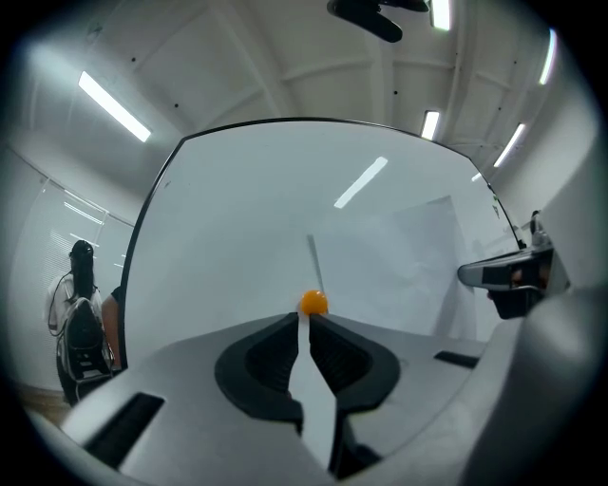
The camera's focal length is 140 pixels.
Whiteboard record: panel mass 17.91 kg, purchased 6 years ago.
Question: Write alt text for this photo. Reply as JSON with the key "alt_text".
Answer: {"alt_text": "Fisheye view from a gripper facing a large white board in a bright room with ceiling lights"}

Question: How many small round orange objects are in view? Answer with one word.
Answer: One

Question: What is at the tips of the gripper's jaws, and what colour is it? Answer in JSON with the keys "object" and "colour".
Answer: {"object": "small round object", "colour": "orange"}

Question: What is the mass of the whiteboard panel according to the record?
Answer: 17.91 kg

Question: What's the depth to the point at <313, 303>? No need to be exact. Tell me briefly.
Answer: Estimated at 14 centimeters.

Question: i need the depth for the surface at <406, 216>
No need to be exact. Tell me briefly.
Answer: Around 21 centimeters.

